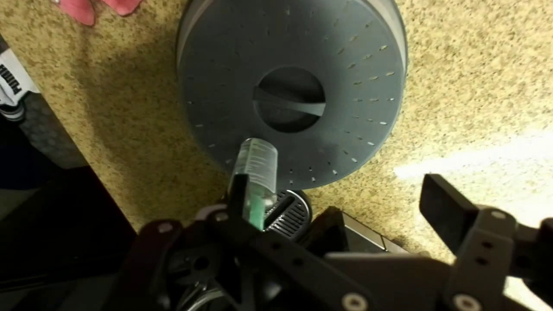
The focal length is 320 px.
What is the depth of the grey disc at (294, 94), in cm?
29.6
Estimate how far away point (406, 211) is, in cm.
46.0
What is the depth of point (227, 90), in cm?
29.4
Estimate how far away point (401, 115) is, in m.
0.388
